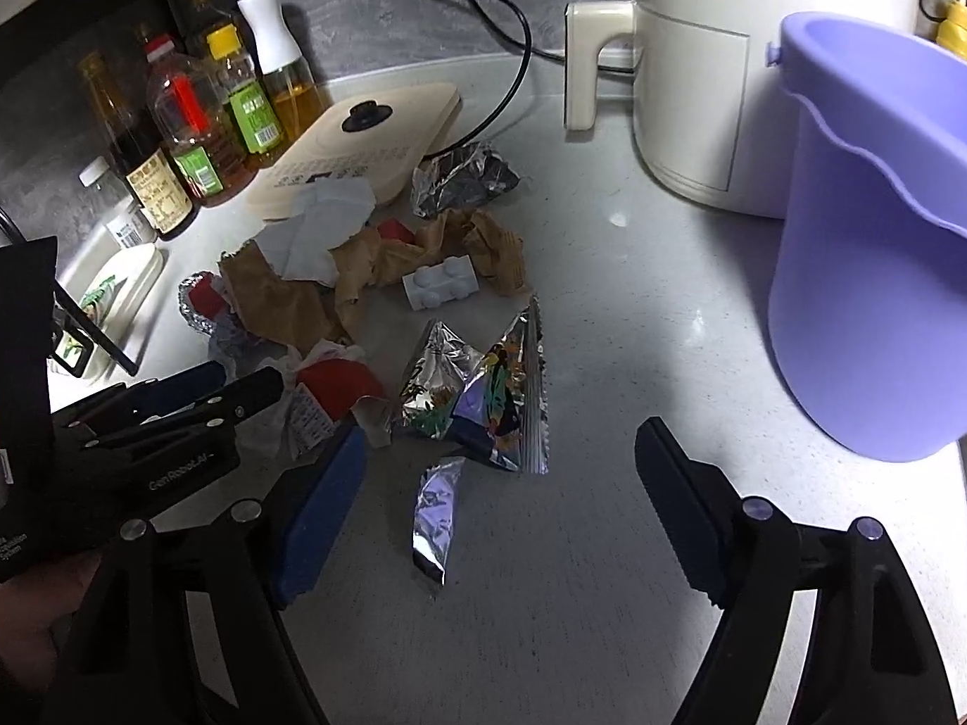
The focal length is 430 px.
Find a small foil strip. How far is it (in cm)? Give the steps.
Position in the image: (470, 176)
Edge pixels: (411, 204), (504, 160)
Size in the image = sqrt((504 - 411)^2 + (204 - 160)^2) = 103 px
Physical size ≈ 7.2 cm
Distance = focal length * physical size / size in the image = 430 * 7.2 / 103 = 30.1 cm
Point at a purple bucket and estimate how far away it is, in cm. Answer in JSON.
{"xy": [869, 259], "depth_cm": 10.1}
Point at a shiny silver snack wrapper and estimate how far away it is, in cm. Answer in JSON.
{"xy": [435, 507], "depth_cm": 16.9}
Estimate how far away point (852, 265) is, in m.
0.11
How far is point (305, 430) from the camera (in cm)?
20.3
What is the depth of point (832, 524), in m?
0.14
